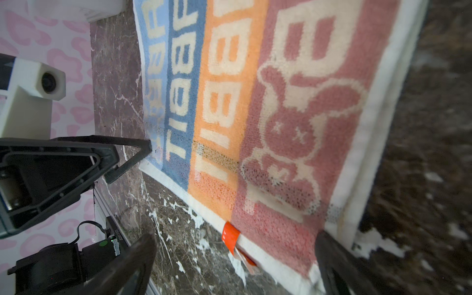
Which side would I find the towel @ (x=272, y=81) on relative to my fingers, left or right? right
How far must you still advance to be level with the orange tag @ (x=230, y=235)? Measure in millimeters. approx. 29 millimeters
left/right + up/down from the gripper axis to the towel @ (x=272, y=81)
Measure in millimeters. right 25 millimeters, up 76 millimeters
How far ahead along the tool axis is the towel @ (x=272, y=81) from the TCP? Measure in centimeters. approx. 5 centimeters
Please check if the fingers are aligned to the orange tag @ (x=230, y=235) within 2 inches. yes
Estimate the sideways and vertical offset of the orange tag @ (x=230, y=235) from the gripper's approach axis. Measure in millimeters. left 2 millimeters, down 33 millimeters
